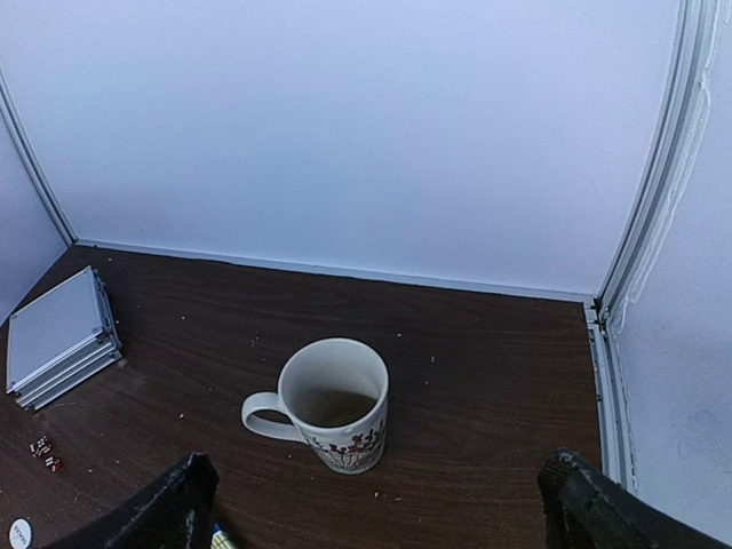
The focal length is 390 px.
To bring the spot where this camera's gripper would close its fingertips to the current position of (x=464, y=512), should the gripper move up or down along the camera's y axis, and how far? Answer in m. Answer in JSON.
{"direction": "down", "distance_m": 0.190}

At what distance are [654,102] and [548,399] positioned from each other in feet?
1.23

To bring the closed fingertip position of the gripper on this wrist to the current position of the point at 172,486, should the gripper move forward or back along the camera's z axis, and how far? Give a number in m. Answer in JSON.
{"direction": "back", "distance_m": 0.021}

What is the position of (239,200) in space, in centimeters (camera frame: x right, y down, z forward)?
(-21.1, -11.4, 59.1)

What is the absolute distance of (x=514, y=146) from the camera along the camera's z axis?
42.7cm

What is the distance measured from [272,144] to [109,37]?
0.33 metres

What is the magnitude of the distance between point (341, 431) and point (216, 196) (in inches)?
18.21

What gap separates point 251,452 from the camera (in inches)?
15.80

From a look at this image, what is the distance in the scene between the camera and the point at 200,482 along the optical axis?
0.276ft

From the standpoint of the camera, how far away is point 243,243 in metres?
0.66

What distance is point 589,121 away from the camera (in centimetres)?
37.6

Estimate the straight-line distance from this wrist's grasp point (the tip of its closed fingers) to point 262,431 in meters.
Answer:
0.29

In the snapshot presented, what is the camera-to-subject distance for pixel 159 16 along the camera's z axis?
0.39 metres

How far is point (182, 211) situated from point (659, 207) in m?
0.74

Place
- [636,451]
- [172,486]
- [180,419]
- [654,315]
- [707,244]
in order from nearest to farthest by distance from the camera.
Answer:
[172,486]
[707,244]
[636,451]
[654,315]
[180,419]

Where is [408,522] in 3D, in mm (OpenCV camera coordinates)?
(38, 251, 334)

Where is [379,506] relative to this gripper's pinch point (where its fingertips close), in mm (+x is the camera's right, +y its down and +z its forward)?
(6, 185, 257)

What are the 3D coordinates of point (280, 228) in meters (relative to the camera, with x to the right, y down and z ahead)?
(-0.146, -0.070, 0.611)

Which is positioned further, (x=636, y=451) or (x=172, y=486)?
(x=636, y=451)

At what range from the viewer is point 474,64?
1.222 ft

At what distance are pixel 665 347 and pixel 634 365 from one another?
0.246 feet

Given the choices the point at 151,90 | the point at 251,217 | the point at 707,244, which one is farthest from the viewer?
the point at 251,217

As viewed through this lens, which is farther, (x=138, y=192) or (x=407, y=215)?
(x=138, y=192)

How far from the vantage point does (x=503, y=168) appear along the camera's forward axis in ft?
1.48

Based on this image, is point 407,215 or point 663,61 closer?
point 663,61

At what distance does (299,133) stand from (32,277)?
2.587 ft

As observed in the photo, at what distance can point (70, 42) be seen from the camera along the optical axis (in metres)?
0.43
